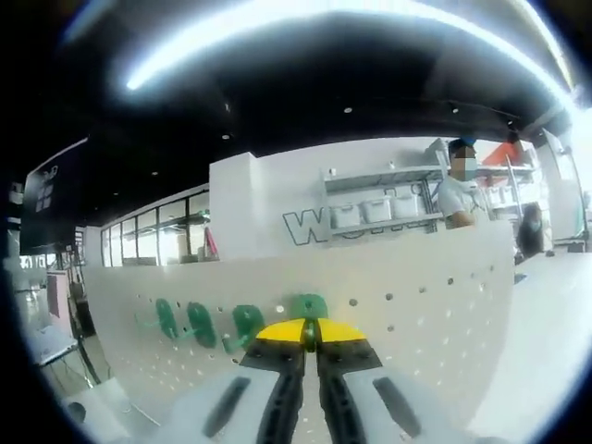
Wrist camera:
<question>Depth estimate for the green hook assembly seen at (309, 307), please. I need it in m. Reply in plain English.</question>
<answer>The depth is 0.12 m.</answer>
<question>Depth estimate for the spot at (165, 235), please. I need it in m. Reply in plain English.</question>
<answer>The depth is 3.58 m.</answer>
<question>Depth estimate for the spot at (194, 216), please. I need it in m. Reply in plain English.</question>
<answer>The depth is 3.51 m.</answer>
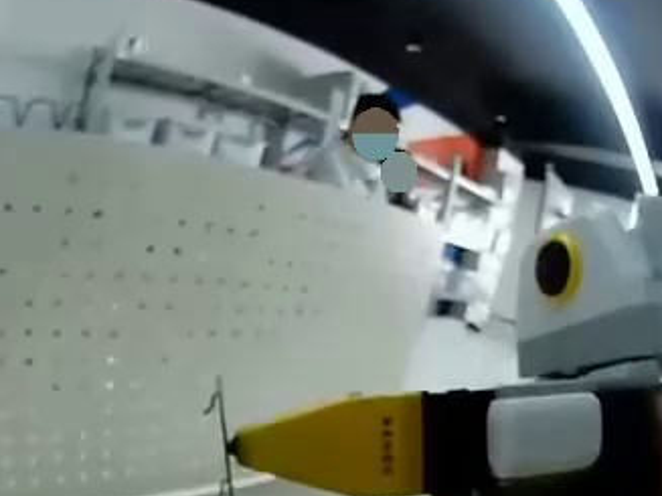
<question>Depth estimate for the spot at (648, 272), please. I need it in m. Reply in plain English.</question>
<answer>The depth is 0.13 m.</answer>
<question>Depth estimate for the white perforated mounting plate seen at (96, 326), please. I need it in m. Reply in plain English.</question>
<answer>The depth is 0.32 m.</answer>
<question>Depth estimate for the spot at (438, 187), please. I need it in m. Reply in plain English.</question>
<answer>The depth is 4.00 m.</answer>
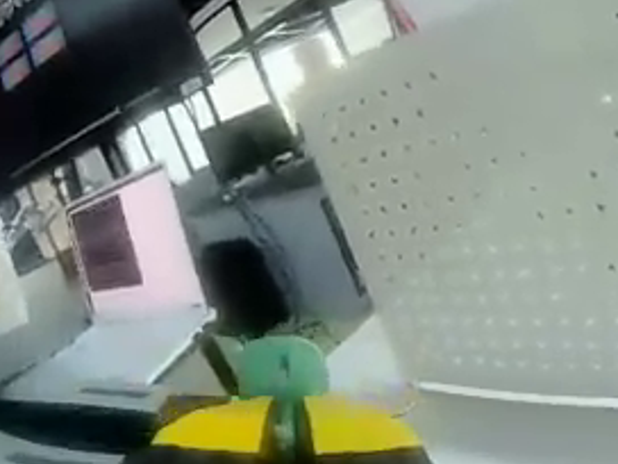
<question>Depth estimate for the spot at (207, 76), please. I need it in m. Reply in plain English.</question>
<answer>The depth is 0.55 m.</answer>
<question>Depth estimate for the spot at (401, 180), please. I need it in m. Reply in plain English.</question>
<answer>The depth is 0.43 m.</answer>
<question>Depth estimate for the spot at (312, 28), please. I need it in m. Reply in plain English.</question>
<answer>The depth is 4.09 m.</answer>
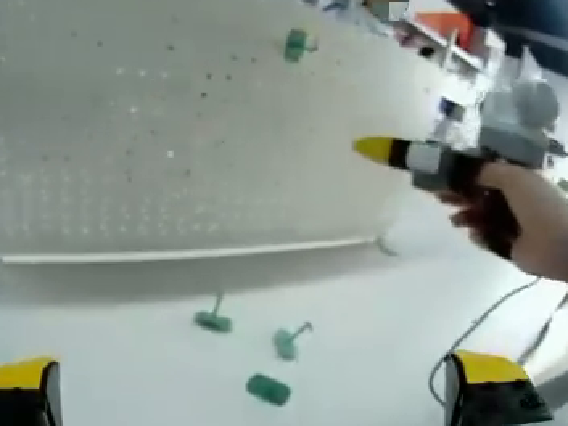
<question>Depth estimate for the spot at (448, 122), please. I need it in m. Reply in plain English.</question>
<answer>The depth is 4.13 m.</answer>
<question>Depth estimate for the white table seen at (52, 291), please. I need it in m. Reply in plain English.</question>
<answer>The depth is 0.33 m.</answer>
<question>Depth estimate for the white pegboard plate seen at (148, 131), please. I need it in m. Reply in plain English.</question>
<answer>The depth is 0.35 m.</answer>
